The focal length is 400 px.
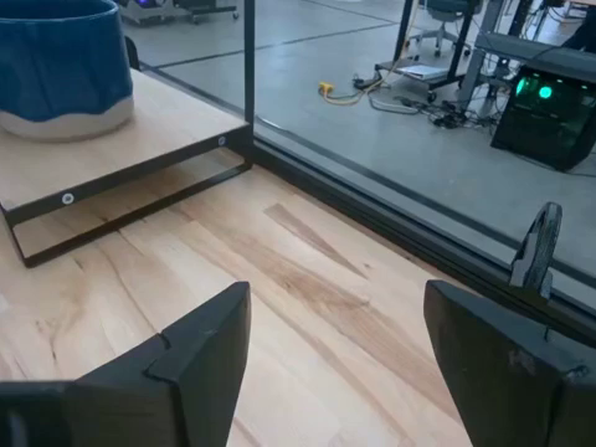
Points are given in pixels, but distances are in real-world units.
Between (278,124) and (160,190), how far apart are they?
229.8cm

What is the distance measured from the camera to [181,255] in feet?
0.936

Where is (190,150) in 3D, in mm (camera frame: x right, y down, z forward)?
(-87, -59, 326)

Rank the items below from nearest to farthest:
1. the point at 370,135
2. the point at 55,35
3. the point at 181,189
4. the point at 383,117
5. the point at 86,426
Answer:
the point at 86,426 → the point at 55,35 → the point at 181,189 → the point at 370,135 → the point at 383,117

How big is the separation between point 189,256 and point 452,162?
231.6 centimetres

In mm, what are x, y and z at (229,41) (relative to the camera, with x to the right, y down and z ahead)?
(-662, -1746, 3861)

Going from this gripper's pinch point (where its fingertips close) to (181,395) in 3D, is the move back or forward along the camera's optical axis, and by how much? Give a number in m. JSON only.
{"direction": "back", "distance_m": 0.049}

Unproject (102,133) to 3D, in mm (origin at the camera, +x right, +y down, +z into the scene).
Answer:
(-158, -73, 323)

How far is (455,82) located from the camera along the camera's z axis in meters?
3.097

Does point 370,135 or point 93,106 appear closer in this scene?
point 93,106

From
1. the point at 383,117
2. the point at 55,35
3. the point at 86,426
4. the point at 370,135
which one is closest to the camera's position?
the point at 86,426

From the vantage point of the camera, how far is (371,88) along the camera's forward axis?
314.9cm

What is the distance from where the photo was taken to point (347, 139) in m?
2.468

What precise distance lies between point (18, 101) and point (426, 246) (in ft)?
1.023

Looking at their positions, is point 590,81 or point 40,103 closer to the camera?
point 40,103

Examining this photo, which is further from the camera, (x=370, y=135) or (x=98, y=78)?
(x=370, y=135)

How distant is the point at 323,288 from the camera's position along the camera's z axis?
0.882ft

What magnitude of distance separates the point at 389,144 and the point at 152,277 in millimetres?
2350

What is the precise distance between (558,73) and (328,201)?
2.432 m

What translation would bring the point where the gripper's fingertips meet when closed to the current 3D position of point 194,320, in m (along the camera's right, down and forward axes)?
(-0.032, 0.001, -0.028)

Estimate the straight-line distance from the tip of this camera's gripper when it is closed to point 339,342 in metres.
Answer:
0.137

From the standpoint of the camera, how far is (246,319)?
98 millimetres

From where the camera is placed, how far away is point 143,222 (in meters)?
0.310

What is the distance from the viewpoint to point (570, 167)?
2355 millimetres

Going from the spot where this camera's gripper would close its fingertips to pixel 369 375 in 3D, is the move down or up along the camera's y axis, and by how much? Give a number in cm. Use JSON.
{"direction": "down", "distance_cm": 6.4}

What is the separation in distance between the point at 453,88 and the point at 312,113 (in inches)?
46.41

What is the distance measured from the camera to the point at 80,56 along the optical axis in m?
0.284
